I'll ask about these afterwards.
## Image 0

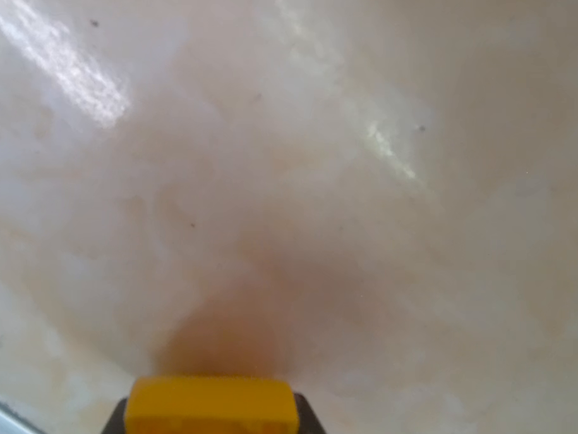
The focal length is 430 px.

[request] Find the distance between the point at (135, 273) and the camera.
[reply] Close to 9.1 centimeters.
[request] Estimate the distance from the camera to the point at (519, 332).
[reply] About 11.2 centimeters.
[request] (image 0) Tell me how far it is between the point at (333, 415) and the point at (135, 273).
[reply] Around 6.3 centimeters, point to point.
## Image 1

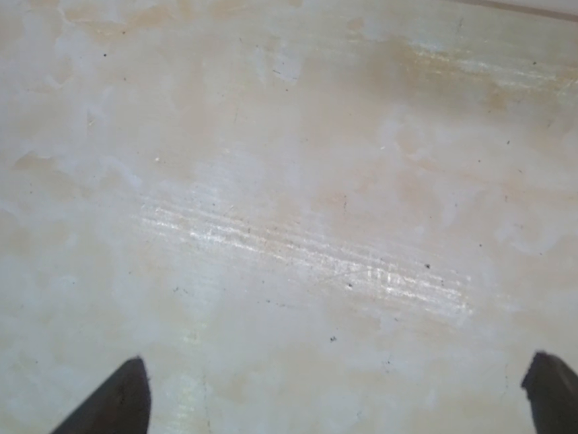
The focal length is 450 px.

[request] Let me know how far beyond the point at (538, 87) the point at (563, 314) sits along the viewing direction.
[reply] Around 2.7 centimeters, I think.
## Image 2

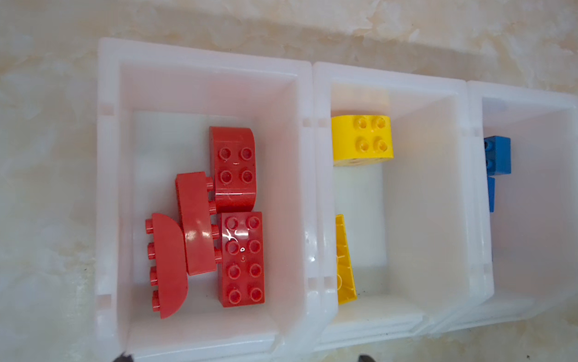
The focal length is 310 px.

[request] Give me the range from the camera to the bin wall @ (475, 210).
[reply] About 23.4 centimeters.
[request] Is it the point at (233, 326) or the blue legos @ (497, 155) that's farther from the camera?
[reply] The blue legos @ (497, 155) is the more distant one.
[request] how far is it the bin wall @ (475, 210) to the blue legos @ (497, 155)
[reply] About 11.0 centimeters.
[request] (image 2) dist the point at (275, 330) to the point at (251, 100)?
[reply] Roughly 14.8 centimeters.
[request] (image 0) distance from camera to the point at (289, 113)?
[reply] That's 8.0 centimeters.
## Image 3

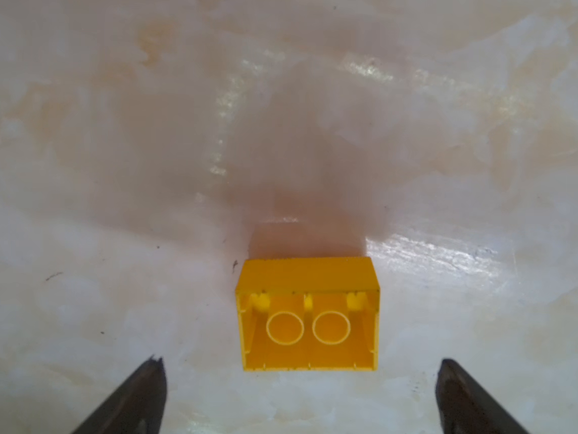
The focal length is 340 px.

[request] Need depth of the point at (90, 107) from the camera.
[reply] Looks like 11.8 centimeters.
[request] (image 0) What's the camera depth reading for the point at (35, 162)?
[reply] Somewhere near 7.6 centimeters.
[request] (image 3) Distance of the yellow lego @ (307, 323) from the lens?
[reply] Somewhere near 12.1 centimeters.
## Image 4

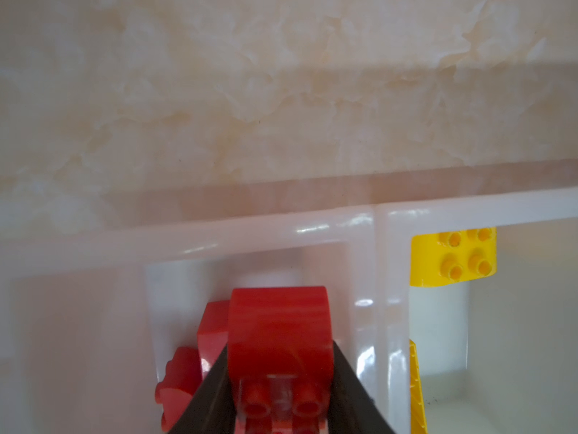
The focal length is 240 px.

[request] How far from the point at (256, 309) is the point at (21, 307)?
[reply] I get 6.9 centimeters.
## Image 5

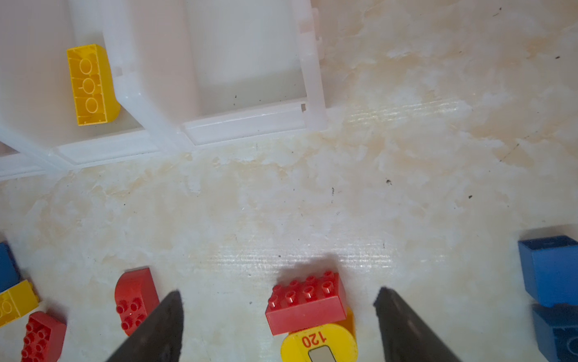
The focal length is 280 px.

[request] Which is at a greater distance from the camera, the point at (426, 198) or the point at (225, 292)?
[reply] The point at (225, 292) is the more distant one.
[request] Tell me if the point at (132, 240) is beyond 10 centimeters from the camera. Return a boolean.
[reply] true
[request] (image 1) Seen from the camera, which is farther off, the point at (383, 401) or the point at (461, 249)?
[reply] It's the point at (383, 401).
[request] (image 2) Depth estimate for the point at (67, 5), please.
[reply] Close to 21.1 centimeters.
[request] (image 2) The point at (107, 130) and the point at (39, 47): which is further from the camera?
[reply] Probably the point at (39, 47).
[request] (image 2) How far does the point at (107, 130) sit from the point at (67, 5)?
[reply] Somewhere around 13.8 centimeters.
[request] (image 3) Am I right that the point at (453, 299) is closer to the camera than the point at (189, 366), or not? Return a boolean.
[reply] true
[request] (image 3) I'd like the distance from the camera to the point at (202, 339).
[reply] Close to 15.5 centimeters.
